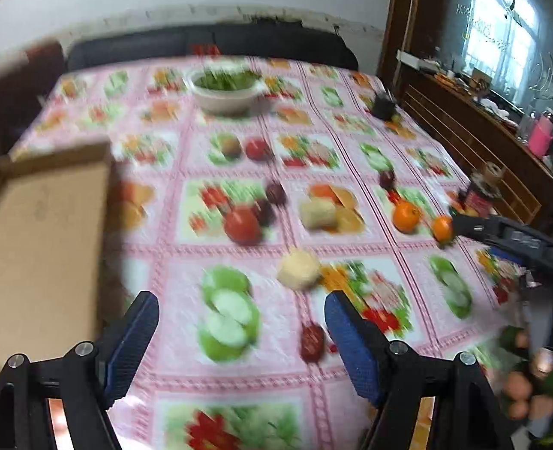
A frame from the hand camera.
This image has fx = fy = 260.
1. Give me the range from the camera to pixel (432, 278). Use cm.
25.1 centimeters.
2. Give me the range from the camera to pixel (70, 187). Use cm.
25.5 centimeters.
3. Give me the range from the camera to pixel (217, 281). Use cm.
21.7 centimeters.
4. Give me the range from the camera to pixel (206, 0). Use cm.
117.4 centimeters.
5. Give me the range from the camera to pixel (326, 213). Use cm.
26.5 centimeters.
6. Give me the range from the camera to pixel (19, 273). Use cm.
16.2 centimeters.
